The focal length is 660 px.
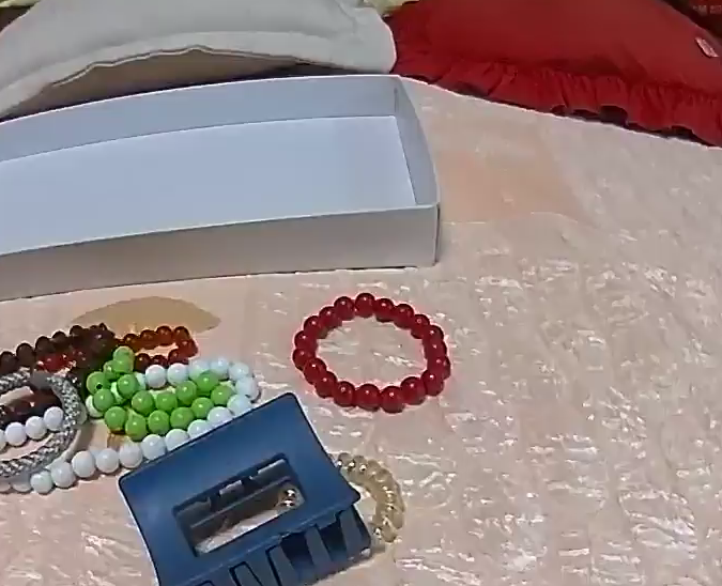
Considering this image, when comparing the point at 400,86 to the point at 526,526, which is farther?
the point at 400,86

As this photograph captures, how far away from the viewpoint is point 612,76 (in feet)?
1.661

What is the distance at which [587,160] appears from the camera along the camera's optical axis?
0.435m

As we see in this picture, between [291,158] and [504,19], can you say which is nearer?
[291,158]

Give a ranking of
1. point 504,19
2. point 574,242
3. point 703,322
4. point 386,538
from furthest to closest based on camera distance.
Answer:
point 504,19, point 574,242, point 703,322, point 386,538

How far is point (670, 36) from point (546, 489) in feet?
1.523

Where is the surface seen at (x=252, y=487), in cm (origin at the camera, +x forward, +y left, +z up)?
(19.5, 3.3, -5.9)

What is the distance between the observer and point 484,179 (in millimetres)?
403

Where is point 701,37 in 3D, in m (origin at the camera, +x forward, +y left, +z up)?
(0.509, -0.298, 0.246)

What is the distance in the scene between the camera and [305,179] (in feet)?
1.317

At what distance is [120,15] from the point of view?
19.84 inches

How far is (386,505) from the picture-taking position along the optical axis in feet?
0.693

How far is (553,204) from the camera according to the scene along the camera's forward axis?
0.380 meters

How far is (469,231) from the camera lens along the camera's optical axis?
35.3 centimetres

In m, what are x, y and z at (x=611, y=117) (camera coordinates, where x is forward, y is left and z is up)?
(0.499, -0.199, 0.151)

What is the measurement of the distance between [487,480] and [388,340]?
0.269 feet

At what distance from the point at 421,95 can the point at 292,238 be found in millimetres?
263

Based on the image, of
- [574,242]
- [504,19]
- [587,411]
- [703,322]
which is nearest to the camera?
[587,411]

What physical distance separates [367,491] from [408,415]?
0.126ft

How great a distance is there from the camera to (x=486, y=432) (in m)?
0.239

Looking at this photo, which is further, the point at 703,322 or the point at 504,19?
the point at 504,19

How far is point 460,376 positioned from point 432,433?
1.29 inches

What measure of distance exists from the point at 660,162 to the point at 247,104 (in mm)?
303
